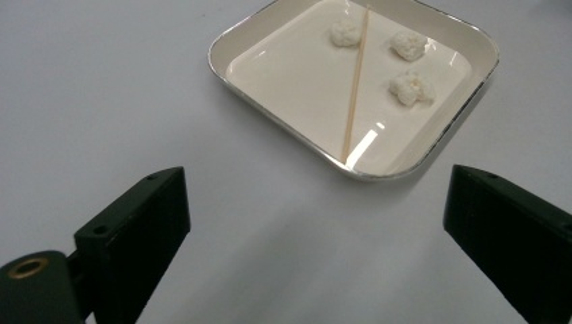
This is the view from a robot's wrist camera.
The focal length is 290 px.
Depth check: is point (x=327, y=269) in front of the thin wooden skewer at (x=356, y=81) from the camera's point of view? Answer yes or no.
yes
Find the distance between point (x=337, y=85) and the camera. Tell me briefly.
The camera sees point (x=337, y=85) at a depth of 19.7 cm.
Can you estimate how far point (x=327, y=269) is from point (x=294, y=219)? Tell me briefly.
From point (x=294, y=219) to point (x=327, y=269) it is 2.9 cm.
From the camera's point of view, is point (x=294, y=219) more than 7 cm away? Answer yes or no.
yes
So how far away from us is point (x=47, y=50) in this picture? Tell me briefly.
The distance between the lens and point (x=47, y=50) is 22.0 cm.
